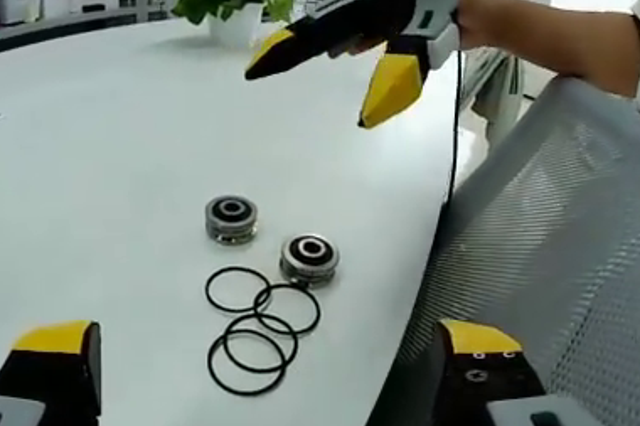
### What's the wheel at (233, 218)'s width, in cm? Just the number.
4

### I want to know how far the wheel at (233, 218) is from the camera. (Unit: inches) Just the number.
10

